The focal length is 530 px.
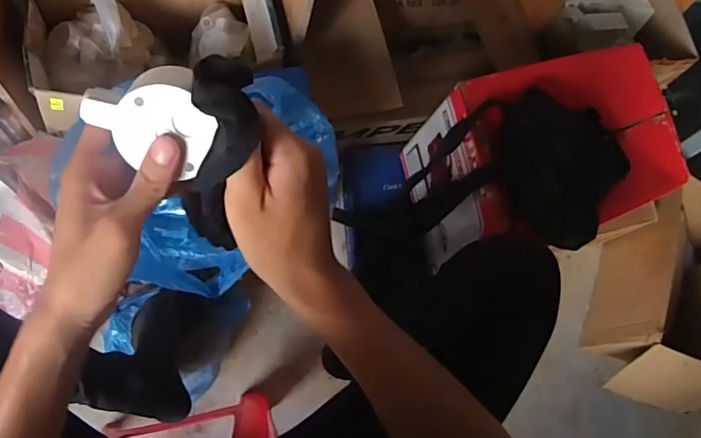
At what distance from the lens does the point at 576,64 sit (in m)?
0.683

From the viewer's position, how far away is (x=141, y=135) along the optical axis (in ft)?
0.946

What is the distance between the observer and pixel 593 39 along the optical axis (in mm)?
1019

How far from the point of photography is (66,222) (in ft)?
0.918

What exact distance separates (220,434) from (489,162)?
30.43 inches

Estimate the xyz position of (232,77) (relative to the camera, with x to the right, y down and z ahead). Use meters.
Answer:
(-0.064, -0.078, 0.278)

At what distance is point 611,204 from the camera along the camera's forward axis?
64.3cm

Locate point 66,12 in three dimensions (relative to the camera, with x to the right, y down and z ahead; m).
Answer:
(-0.491, -0.360, 0.772)

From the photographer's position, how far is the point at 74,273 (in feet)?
0.912

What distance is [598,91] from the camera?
685mm

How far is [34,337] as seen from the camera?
281mm

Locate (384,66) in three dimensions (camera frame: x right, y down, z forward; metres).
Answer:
(0.059, -0.236, 0.807)

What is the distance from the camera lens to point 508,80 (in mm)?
661
